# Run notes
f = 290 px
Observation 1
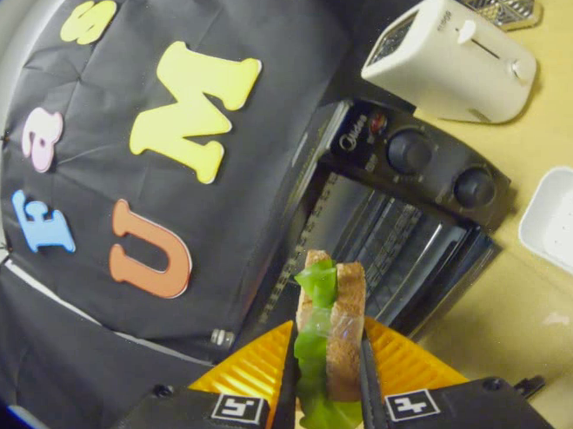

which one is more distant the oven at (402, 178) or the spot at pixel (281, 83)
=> The spot at pixel (281, 83).
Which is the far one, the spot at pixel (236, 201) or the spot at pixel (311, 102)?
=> The spot at pixel (236, 201).
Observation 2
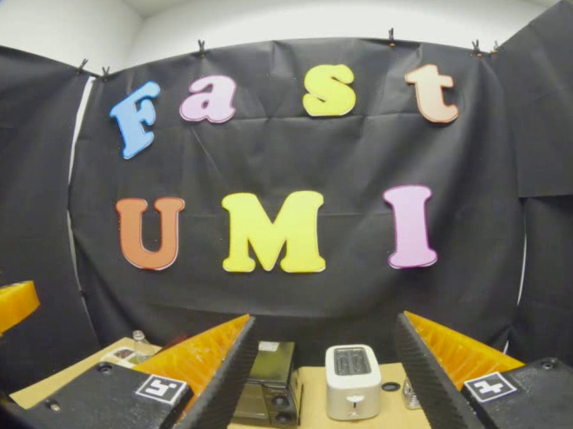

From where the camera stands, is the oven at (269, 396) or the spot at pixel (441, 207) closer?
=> The oven at (269, 396).
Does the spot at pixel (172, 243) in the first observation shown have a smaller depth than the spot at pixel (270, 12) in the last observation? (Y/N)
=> Y.
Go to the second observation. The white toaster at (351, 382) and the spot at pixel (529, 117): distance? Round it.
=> 1.11 meters.
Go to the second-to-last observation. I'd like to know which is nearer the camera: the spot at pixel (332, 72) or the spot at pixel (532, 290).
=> The spot at pixel (532, 290).
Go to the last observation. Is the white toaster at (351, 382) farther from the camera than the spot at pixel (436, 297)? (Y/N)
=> N.
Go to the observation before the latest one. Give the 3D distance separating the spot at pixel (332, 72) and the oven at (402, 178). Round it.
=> 0.48 meters.
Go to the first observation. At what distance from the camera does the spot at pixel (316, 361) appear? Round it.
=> 0.11 meters.
